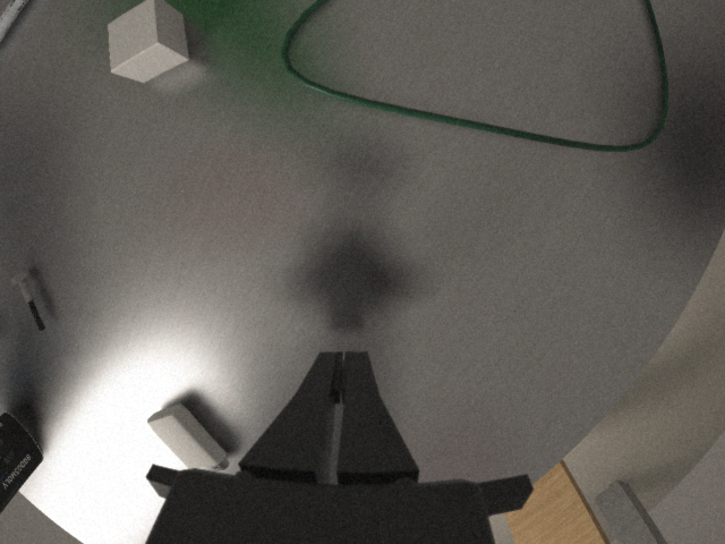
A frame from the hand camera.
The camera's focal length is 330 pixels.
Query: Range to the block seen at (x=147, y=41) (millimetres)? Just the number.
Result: 81
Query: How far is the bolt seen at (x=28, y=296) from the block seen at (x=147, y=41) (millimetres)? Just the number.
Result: 167
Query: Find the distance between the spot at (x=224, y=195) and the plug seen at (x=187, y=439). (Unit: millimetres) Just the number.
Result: 133
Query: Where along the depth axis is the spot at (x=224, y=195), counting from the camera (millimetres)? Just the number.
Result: 123
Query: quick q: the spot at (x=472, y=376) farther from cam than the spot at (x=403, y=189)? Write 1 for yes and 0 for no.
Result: 1
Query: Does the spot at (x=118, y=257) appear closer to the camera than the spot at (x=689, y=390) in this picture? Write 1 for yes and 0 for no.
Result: 1
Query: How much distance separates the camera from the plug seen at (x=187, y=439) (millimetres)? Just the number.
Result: 149
